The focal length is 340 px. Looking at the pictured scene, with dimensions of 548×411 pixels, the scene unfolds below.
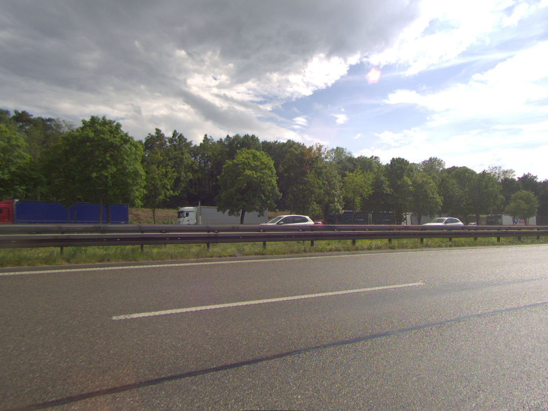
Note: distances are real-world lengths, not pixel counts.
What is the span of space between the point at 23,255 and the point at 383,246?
11.6m

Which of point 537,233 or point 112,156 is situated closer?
point 537,233

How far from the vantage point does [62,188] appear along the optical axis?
33886mm

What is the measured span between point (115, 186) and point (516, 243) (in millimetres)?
34941

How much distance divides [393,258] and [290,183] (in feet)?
136

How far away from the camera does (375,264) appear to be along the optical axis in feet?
29.2

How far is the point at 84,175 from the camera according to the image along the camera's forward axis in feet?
113

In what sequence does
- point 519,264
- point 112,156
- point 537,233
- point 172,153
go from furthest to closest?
point 172,153 → point 112,156 → point 537,233 → point 519,264

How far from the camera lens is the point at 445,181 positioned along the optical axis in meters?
66.6

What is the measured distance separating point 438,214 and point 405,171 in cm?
1370

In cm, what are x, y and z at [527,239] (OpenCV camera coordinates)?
(1362, 175, 1825)

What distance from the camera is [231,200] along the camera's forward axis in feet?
133

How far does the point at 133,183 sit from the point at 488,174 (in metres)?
66.0

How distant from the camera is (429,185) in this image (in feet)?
189

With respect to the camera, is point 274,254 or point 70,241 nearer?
point 70,241

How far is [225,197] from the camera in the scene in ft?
134

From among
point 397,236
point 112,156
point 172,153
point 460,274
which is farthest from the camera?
point 172,153

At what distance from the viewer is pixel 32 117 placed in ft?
231

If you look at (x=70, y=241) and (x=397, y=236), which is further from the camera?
(x=397, y=236)

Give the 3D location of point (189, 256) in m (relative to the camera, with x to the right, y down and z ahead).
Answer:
(-2.45, 1.41, 9.72)

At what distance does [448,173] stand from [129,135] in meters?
57.5

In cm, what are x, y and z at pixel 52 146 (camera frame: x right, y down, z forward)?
(-2220, -572, 3358)

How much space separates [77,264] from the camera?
333 inches
